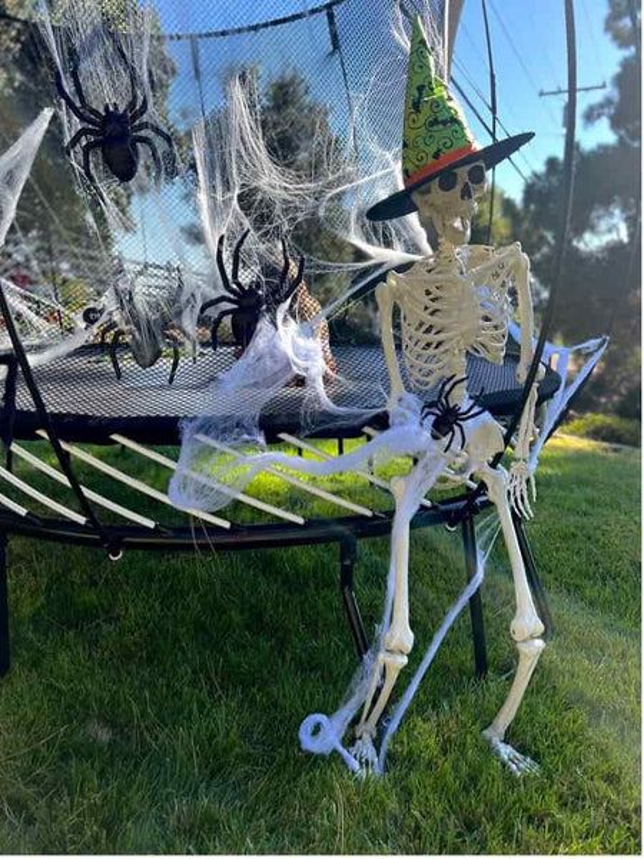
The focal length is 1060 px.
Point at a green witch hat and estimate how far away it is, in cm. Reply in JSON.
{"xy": [434, 133], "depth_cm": 268.8}
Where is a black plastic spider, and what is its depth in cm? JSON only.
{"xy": [113, 129], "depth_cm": 254.8}
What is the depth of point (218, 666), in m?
3.291
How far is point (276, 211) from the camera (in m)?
3.171
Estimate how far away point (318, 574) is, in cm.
393.5
